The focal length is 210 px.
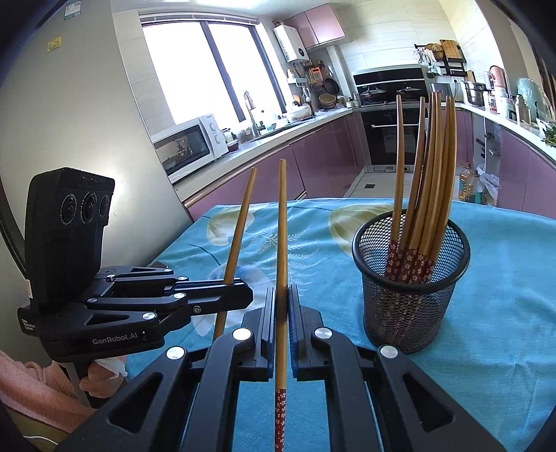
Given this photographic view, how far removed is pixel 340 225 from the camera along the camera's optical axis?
1.036ft

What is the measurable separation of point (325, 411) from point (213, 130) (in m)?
1.084

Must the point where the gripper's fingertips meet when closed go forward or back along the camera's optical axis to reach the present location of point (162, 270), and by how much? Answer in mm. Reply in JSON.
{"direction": "forward", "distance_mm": 26}

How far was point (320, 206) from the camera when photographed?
0.367 meters

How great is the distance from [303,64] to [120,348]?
9.437 feet

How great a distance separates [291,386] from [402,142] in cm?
22.9

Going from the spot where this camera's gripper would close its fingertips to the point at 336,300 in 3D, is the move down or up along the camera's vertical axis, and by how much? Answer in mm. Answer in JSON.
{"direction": "down", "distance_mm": 28}

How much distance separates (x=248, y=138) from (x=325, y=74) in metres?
1.679

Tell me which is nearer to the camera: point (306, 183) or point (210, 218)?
point (210, 218)

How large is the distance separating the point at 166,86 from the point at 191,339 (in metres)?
1.567

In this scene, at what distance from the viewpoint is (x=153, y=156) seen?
0.474 meters

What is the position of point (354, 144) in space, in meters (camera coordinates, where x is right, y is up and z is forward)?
(0.804, 1.022, 1.995)

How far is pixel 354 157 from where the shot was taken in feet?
6.579

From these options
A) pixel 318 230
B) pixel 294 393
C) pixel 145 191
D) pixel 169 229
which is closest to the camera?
pixel 294 393

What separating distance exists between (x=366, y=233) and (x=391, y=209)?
177 mm

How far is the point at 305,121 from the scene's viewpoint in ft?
5.061

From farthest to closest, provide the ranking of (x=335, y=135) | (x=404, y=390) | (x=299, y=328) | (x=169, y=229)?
(x=335, y=135), (x=169, y=229), (x=299, y=328), (x=404, y=390)

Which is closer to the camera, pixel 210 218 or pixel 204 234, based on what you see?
pixel 204 234

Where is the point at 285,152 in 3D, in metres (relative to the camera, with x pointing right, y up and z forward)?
(0.034, 0.468, 1.061)

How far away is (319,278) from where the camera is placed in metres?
0.254

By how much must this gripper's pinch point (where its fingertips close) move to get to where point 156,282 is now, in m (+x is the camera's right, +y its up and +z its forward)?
(-0.090, 0.006, 0.007)

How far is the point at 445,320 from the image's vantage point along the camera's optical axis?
143 mm

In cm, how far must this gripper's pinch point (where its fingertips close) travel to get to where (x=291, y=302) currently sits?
3.1

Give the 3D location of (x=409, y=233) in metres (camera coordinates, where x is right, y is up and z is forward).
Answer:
(0.102, 0.006, 0.145)

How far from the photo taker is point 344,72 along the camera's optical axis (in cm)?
193.0

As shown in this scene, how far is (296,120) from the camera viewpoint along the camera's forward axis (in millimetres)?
1812

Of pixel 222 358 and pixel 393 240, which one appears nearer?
pixel 222 358
